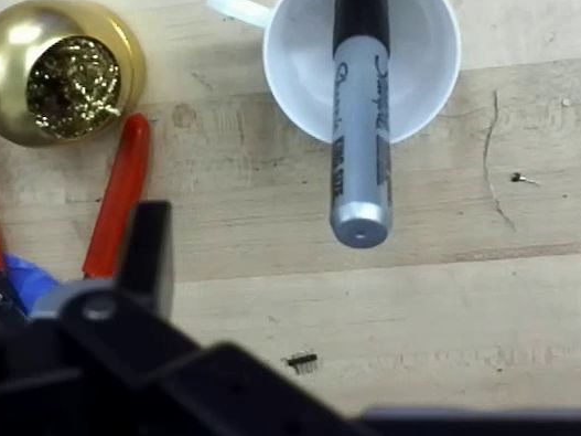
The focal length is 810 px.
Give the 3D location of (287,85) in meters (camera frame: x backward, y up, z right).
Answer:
(-0.312, 0.052, -0.001)

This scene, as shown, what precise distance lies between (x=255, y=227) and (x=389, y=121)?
112mm

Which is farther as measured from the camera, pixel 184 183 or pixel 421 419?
pixel 184 183

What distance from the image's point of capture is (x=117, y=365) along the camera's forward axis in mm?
103

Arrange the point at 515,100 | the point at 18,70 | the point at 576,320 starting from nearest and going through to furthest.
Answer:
the point at 18,70
the point at 515,100
the point at 576,320

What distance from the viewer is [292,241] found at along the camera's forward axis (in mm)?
404

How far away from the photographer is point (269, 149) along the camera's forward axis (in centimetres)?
39.3

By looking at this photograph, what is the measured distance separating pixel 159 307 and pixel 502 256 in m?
0.296

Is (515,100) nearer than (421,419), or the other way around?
(421,419)

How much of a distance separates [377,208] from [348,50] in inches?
3.09

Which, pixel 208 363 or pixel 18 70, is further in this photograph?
pixel 18 70

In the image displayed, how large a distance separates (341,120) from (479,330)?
16.7 cm

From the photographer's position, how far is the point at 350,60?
307mm

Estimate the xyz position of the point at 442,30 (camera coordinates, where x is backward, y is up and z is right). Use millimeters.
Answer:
(-301, 70, 56)

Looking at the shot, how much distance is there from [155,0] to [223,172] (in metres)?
0.090

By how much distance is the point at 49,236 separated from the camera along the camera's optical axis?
41.3 centimetres

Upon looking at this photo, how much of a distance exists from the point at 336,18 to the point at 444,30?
4.9cm

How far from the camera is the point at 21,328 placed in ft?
0.389

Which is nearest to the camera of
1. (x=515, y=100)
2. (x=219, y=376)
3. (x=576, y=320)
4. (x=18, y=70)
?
(x=219, y=376)

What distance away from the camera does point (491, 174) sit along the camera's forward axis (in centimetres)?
38.8

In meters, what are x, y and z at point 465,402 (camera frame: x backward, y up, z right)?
(-0.419, -0.091, 0.086)

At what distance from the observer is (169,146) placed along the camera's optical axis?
39.6 centimetres

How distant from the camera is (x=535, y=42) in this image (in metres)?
0.371
